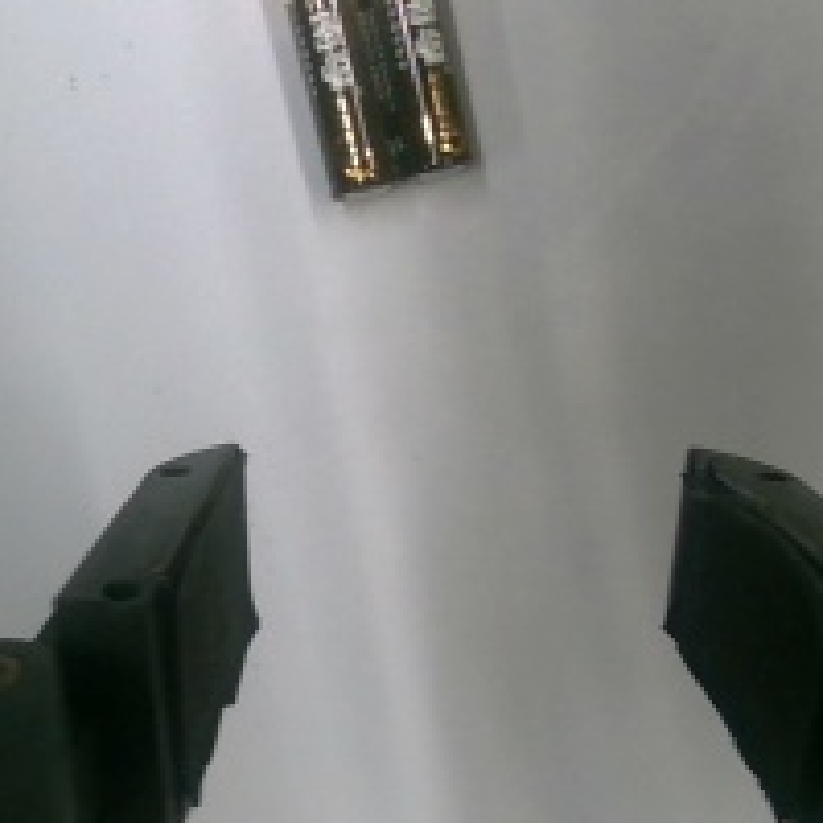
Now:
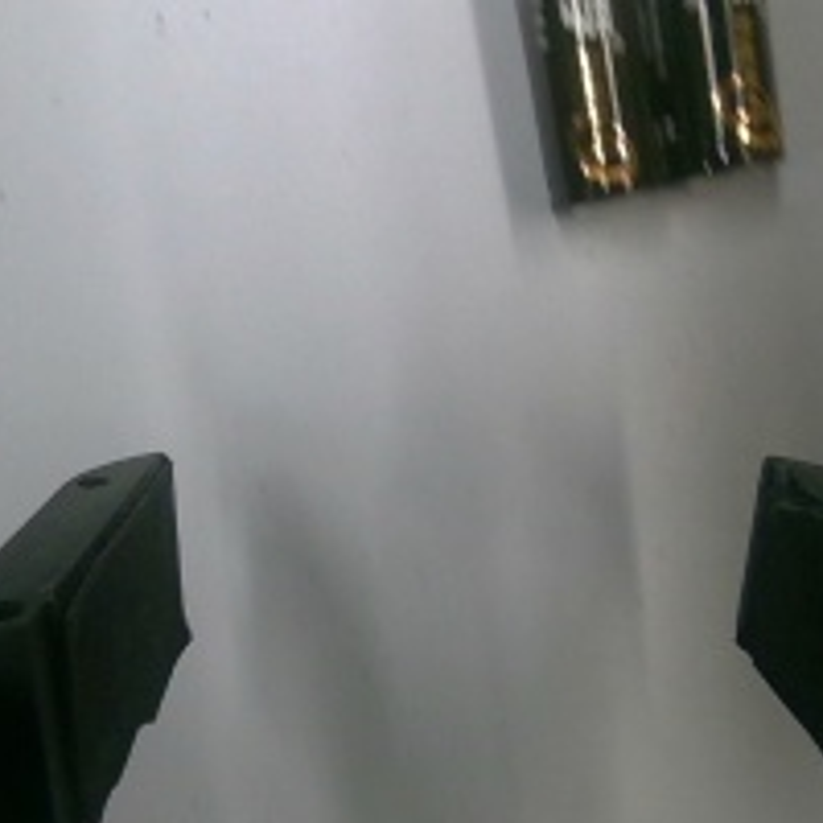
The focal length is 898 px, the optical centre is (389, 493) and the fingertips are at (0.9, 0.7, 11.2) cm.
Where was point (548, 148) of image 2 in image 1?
[325, 157]
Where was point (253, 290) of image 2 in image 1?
[145, 269]
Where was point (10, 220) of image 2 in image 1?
out of view
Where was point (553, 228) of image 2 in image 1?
[337, 209]
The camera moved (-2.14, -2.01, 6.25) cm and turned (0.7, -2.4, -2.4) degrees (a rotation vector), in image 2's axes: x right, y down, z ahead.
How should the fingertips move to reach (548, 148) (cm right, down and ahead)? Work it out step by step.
In image 1: (325, 157)
Lens distortion: small
Without the rotation = (325, 157) rotated by (-0.7, 2.4, 2.4) degrees = (377, 168)
Shift in x = 377 − 548 = -171 px
Pixels from centre = 377 − 389 = -12 px
Depth = (focal length × move right − pixels from centre × move ahead) ÷ shift = (898 × (-2.14) − (-12) × 6.25) ÷ (-171) = (-1921.72 − (-75)) ÷ (-171) = -1846.72 ÷ (-171) = 10.8 cm
Right of the camera = (x − centre x) × depth ÷ focal length = (548 − 389) × 10.8 ÷ 898 = 1.9 cm
Down from the camera = (y − centre y) × depth ÷ focal length = (148 − 493) × 10.8 ÷ 898 = -4.1 cm
Offset = (right, down, depth) − fingertips = (1.9, -4.1, 10.8) − (0.9, 0.7, 11.2) = (1.0, -4.8, -0.4) cm
Would closing now pinch that exact spot? no
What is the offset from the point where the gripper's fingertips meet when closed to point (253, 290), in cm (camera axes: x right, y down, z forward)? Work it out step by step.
In image 1: (145, 269)
Lens distortion: small
Without the rotation = (145, 269) rotated by (-0.7, 2.4, 2.4) degrees = (195, 274)
Shift in x = 195 − 253 = -58 px
Pixels from centre = 195 − 389 = -194 px
Depth = (focal length × move right − pixels from centre × move ahead) ÷ shift = (898 × (-2.14) − (-194) × 6.25) ÷ (-58) = (-1921.72 − (-1212.5)) ÷ (-58) = -709.22 ÷ (-58) = 12.2 cm
Right of the camera = (x − centre x) × depth ÷ focal length = (253 − 389) × 12.2 ÷ 898 = -1.8 cm
Down from the camera = (y − centre y) × depth ÷ focal length = (290 − 493) × 12.2 ÷ 898 = -2.8 cm
Offset = (right, down, depth) − fingertips = (-1.8, -2.8, 12.2) − (0.9, 0.7, 11.2) = (-2.7, -3.5, 1.0) cm
Would closing now pinch that exact spot? no
